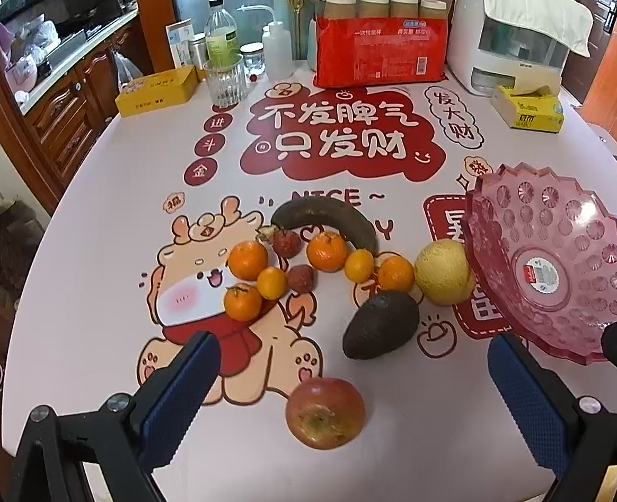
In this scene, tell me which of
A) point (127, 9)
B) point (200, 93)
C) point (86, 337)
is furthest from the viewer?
point (127, 9)

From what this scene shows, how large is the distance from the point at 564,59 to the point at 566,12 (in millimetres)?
123

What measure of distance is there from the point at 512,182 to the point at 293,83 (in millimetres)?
487

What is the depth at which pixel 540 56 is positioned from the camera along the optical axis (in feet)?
1.56

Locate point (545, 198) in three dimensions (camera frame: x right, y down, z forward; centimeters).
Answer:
(32.5, -7.2, 36.0)

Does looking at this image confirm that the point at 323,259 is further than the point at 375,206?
No

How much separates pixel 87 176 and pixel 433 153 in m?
0.63

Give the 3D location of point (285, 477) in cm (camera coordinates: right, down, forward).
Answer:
(-2.8, 21.0, 25.1)

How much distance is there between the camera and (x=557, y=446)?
0.171ft

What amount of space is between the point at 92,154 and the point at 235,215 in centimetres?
41.6

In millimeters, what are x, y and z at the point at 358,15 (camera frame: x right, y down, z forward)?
(78, -439, 487)

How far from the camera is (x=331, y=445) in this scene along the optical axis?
0.760 feet

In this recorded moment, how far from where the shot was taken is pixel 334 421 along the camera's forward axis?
0.23m

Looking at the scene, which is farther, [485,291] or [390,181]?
[390,181]

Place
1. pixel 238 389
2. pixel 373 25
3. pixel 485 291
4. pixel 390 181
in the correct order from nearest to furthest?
pixel 485 291
pixel 238 389
pixel 390 181
pixel 373 25

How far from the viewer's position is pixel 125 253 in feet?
1.33

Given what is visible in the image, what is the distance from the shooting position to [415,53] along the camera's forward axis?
0.55 m

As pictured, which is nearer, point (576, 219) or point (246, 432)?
point (246, 432)

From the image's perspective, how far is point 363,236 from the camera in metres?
0.37

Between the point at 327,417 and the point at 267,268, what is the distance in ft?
0.55

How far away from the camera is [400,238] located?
390 mm

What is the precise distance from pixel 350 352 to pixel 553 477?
269 mm

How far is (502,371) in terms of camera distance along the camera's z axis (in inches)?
3.59
